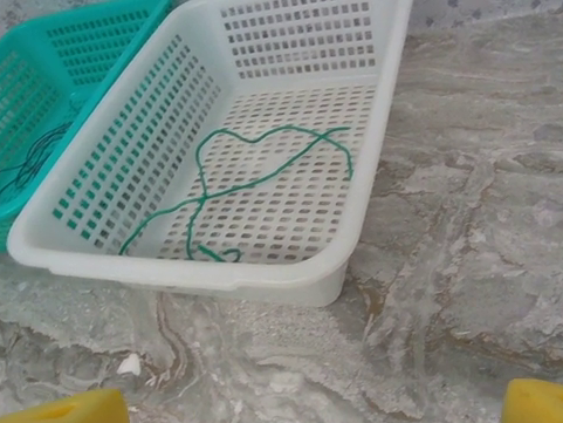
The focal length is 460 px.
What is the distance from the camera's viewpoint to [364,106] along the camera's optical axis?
46.4 centimetres

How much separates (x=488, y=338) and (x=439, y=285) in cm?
5.0

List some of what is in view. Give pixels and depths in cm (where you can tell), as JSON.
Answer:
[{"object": "single green cable", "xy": [249, 185]}, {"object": "marble table", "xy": [542, 185], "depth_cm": 34.4}]

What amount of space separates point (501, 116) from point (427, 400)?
264 mm

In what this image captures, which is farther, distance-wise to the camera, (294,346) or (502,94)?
(502,94)

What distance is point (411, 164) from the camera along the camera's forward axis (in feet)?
1.320

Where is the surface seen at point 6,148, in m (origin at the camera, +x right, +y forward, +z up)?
(-0.350, 0.606, 0.080)

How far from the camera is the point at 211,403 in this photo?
31.9cm

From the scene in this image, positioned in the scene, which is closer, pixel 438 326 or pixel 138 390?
pixel 438 326

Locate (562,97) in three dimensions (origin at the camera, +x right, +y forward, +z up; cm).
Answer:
(25.1, 39.5, 10.2)

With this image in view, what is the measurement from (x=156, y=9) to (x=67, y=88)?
235 mm

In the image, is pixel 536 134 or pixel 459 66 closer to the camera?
pixel 536 134

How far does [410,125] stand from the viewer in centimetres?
43.4

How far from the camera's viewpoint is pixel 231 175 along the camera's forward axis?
0.460 meters

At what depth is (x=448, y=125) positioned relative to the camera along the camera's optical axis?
0.417 meters

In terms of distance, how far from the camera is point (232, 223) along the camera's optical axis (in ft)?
1.364

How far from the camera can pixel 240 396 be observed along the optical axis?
0.315 m
